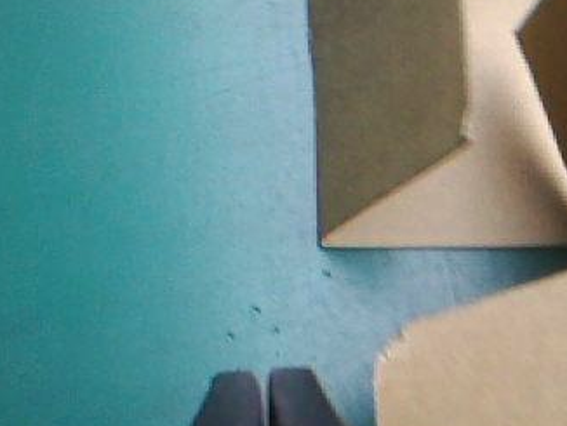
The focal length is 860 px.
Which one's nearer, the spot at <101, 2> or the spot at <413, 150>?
The spot at <413, 150>.

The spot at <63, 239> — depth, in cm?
32.7 cm.

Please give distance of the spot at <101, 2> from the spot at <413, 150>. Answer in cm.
16.5 cm.

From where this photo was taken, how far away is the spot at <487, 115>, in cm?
34.1 cm.

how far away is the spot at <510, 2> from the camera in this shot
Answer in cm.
35.8 cm.

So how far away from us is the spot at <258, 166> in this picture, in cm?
33.8 cm.

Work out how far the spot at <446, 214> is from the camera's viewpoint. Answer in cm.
32.8 cm.

